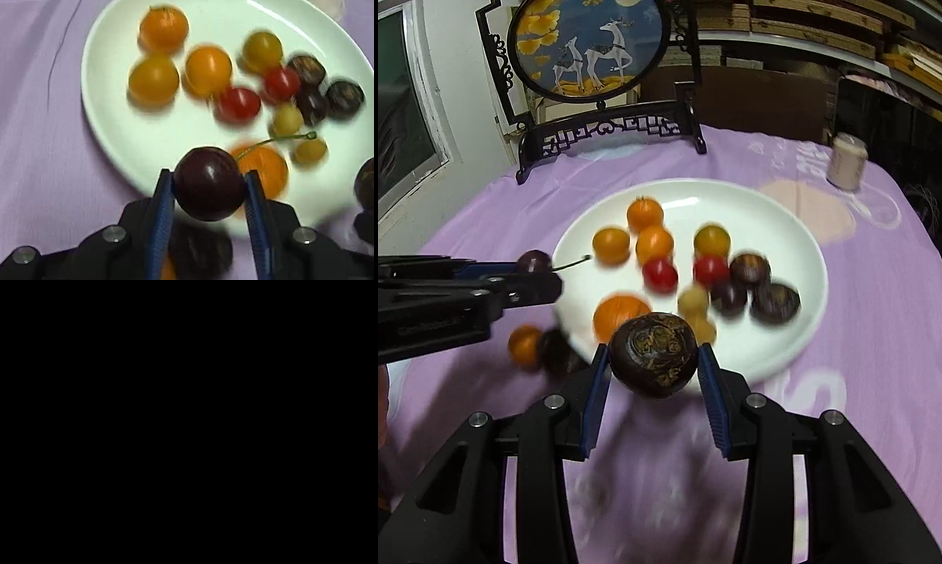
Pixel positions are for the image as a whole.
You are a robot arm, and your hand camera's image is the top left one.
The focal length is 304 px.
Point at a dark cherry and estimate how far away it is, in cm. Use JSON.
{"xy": [208, 189], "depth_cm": 10.6}
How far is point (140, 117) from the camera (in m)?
0.213
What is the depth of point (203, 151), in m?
0.114
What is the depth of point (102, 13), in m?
0.224
